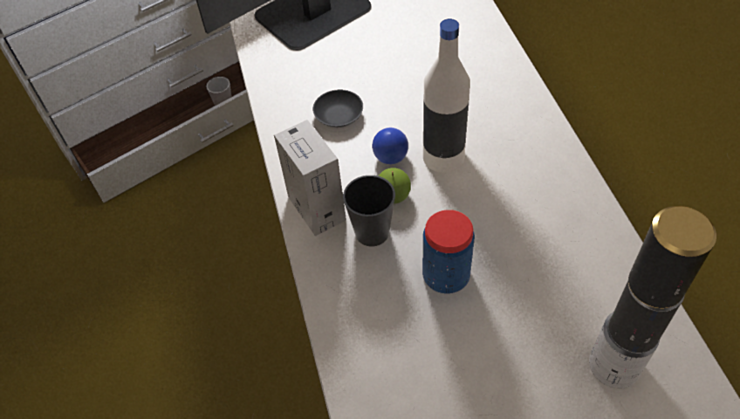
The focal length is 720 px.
Q: Quick one: depth of the bowl at x=338, y=107? In m, please. Leave out the unit.
A: 1.405
Q: What distance separates the ball at x=390, y=146 from the cup at x=370, y=202? In m, please. Leave out the unit.
A: 0.118
Q: Estimate the camera's range to the cup at x=370, y=202. In m, please. Leave out the unit.
A: 1.212
